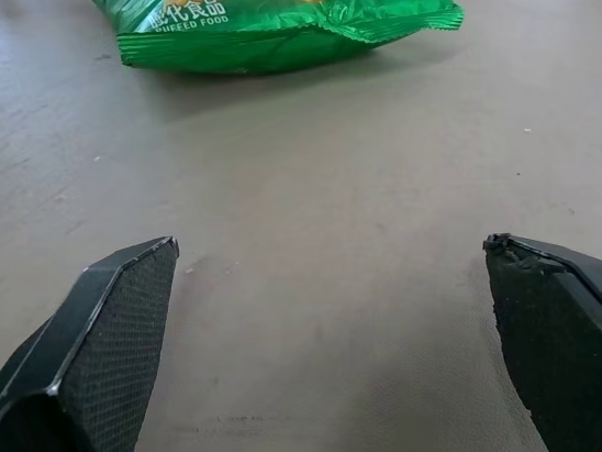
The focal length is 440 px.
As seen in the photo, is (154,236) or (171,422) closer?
(171,422)

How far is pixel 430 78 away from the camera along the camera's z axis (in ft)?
0.60

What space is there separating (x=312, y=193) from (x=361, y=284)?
36 mm

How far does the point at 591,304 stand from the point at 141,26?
6.51 inches

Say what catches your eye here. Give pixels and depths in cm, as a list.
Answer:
- green packet (271,14): 16.7 cm

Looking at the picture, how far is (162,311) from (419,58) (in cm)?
16.3

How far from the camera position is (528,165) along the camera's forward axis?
145 mm

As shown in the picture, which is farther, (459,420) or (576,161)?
(576,161)

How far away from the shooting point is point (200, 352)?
9.8cm

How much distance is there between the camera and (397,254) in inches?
4.66

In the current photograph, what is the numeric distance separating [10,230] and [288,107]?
0.10m

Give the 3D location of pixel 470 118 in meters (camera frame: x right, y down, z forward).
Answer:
(0.064, -0.041, 0.164)

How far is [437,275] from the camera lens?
11.3 centimetres

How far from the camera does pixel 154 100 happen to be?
172 mm

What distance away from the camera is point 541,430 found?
0.07 meters

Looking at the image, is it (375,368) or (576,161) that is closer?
(375,368)

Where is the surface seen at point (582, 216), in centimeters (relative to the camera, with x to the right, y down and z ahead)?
(8.4, -0.3, 13.0)

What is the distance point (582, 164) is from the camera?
14.6cm
